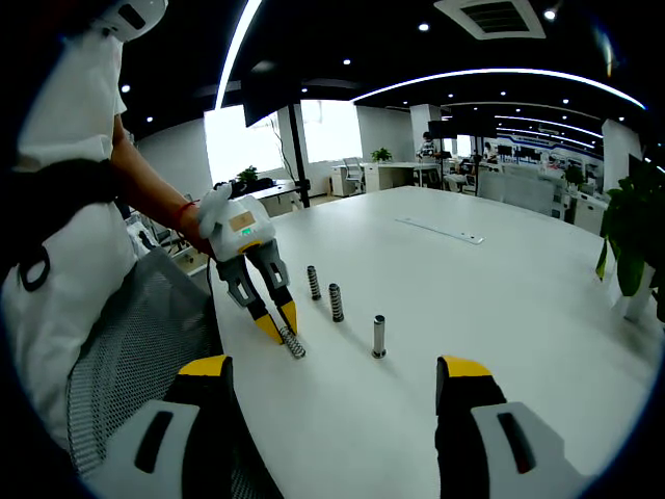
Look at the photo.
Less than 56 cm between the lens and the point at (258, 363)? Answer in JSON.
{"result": true}
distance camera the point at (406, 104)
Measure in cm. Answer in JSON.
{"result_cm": 485.4}
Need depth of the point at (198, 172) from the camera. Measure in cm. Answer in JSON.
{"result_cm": 357.6}
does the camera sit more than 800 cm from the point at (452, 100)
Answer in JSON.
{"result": false}
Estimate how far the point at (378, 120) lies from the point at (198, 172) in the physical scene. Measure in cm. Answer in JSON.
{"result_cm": 478.9}
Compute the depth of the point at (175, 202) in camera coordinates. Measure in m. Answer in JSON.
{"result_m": 0.245}
